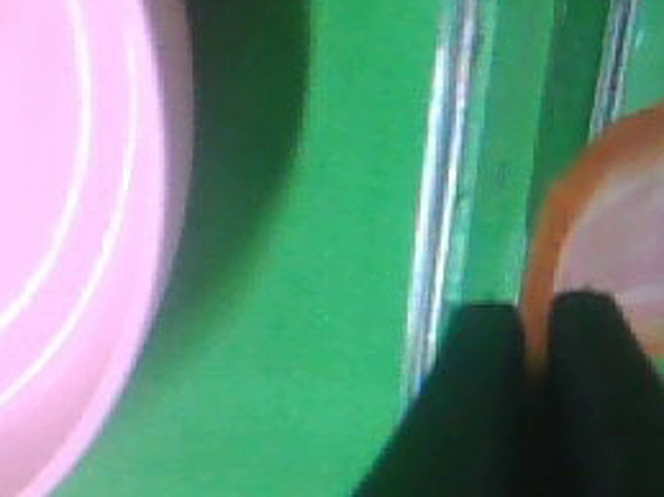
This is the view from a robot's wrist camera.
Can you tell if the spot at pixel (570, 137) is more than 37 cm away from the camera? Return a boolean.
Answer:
false
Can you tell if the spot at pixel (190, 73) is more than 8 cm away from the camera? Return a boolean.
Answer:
true
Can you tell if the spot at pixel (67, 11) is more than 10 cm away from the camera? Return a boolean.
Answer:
true
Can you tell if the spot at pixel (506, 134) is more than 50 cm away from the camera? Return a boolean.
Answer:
false
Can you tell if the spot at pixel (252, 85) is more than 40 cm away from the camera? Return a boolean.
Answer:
false
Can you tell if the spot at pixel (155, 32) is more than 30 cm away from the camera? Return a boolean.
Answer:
false
